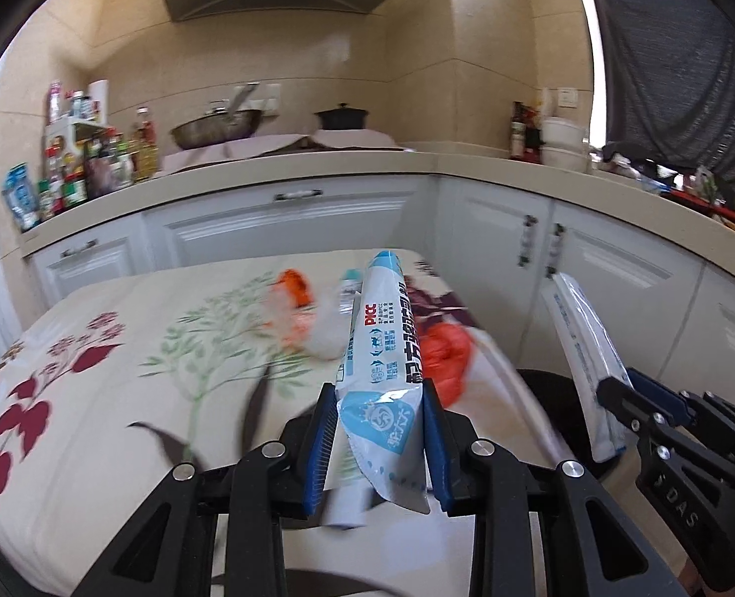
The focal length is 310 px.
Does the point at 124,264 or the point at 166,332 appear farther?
the point at 124,264

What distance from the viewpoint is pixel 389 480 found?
8.5 cm

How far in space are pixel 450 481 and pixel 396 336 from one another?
0.068m

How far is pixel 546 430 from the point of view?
17.6cm

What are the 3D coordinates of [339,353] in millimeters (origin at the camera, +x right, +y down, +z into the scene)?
(-24, 46, 253)

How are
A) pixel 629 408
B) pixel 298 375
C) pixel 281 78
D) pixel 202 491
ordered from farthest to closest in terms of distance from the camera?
pixel 281 78 > pixel 298 375 > pixel 629 408 > pixel 202 491

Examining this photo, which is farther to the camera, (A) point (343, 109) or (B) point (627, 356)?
(A) point (343, 109)

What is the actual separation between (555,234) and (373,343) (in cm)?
55.2

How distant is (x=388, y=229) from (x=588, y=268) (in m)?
0.542

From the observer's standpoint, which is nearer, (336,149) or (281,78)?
(336,149)

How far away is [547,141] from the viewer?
81.1 cm

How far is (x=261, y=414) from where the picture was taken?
0.202m

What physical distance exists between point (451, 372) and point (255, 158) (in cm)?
64.9

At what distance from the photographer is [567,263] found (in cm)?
52.0

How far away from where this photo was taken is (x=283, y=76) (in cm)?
97.8

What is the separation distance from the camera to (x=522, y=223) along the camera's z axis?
60.6cm

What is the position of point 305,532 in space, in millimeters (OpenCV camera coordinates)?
(-34, 122, 123)

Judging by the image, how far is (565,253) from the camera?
519mm

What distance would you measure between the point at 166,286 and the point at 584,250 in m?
0.750

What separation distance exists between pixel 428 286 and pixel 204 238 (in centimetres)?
55.8

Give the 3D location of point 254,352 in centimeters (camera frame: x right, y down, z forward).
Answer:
(-10.6, 5.0, 26.9)

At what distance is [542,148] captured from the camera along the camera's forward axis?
851mm

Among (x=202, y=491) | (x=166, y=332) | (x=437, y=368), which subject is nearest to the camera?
(x=202, y=491)
